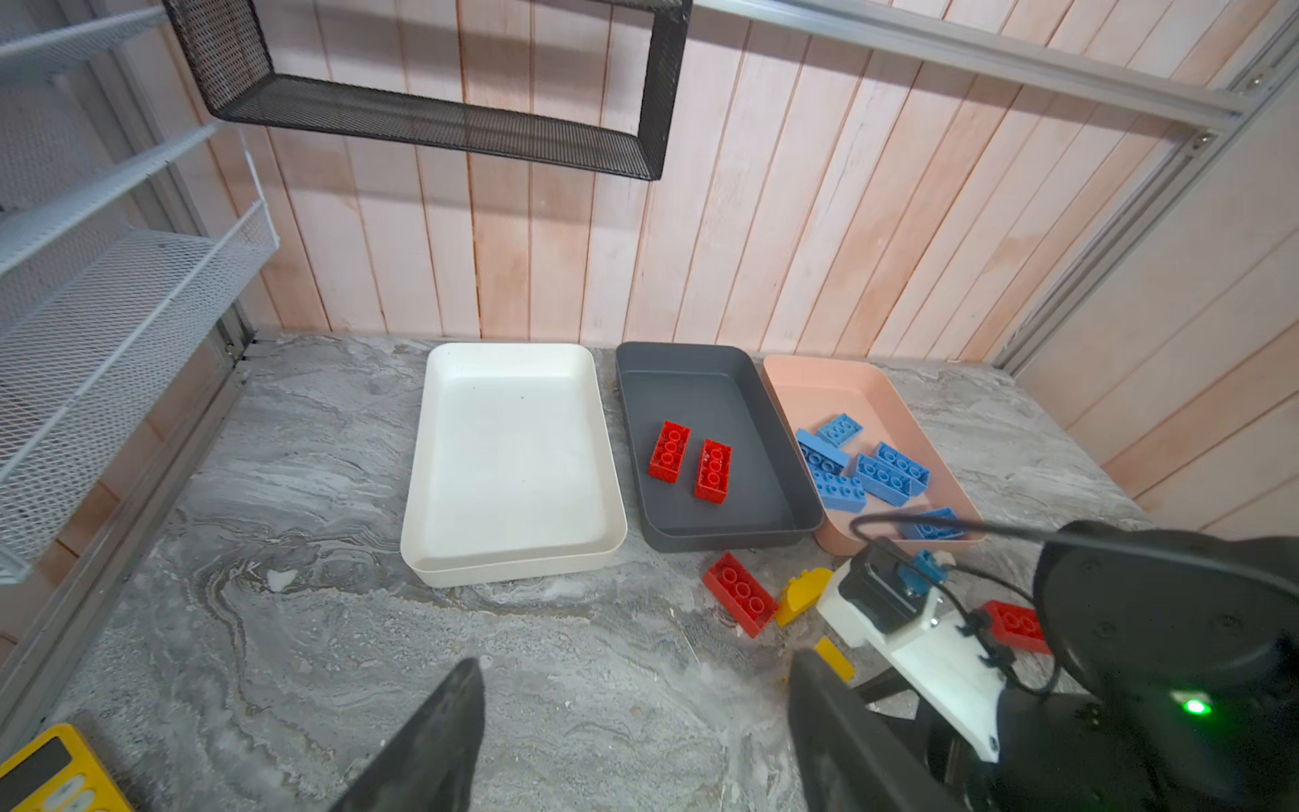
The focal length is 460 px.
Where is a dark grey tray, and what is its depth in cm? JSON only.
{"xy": [692, 384], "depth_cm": 61.5}
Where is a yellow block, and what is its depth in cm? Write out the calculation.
Position in the image: (805, 587)
Edge pixels: (778, 624), (820, 567)
Span in the image = sqrt((820 - 778)**2 + (624 - 567)**2) = 71 px
Physical span ~ 6.2 cm
Depth = focal length * physical span / span in the image = 460 * 6.2 / 71 = 40.2 cm
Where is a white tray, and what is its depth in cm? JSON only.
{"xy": [511, 500], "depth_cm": 44.9}
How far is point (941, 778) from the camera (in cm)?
21.9
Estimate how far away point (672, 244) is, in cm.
60.1
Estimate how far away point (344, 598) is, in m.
0.37
